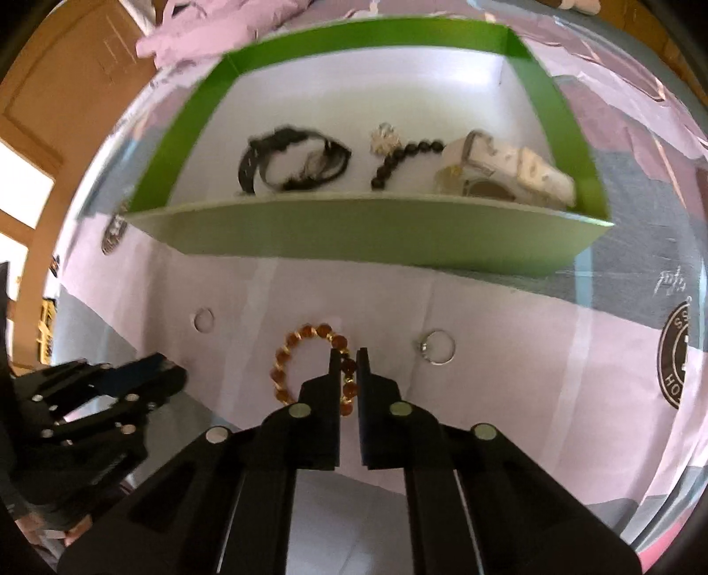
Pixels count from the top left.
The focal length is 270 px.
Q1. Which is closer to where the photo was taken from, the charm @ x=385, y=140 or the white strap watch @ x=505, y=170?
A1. The white strap watch

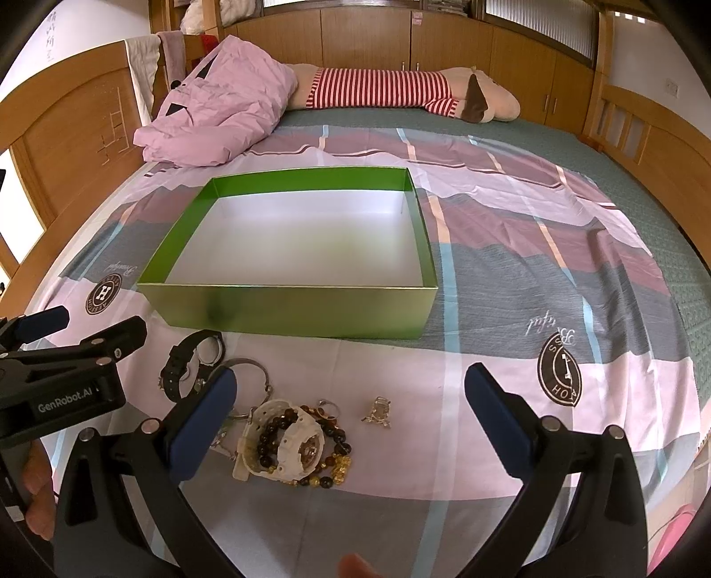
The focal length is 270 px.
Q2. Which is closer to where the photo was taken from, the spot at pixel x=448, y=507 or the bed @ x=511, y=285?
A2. The spot at pixel x=448, y=507

